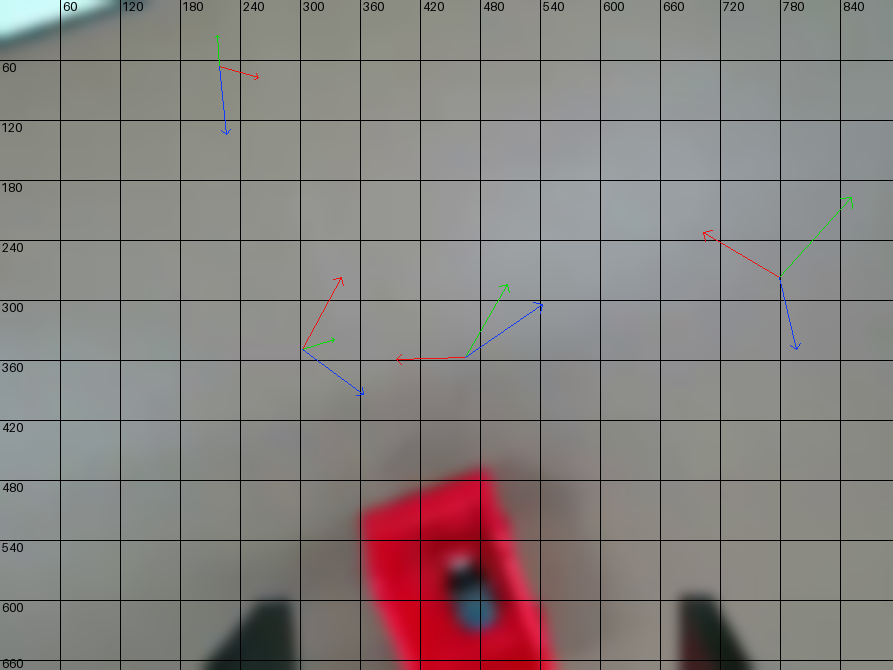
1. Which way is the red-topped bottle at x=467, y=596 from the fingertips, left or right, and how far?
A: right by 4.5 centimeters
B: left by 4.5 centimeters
B
